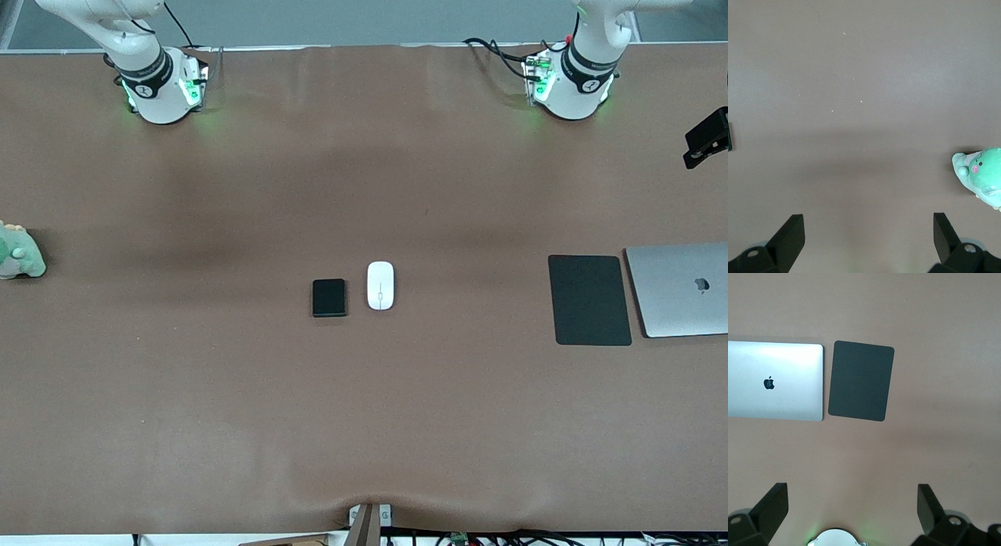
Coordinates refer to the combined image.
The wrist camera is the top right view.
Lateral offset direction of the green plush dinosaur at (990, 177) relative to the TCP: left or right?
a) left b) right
b)
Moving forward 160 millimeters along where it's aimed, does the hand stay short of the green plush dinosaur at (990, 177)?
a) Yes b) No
a)
